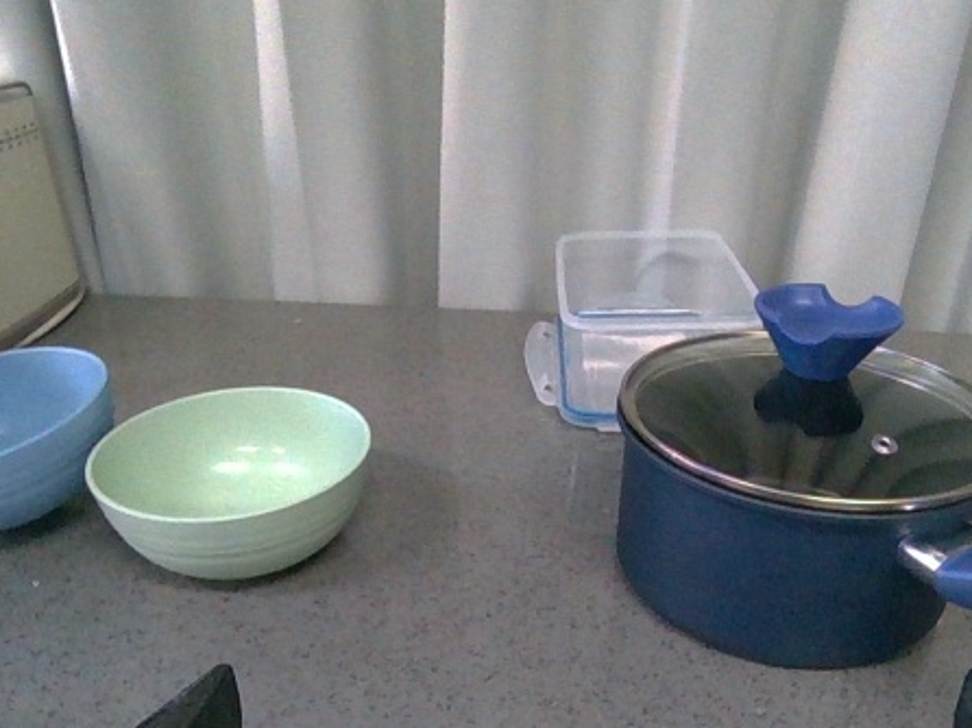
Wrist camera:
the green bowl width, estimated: 125 mm
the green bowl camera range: 483 mm
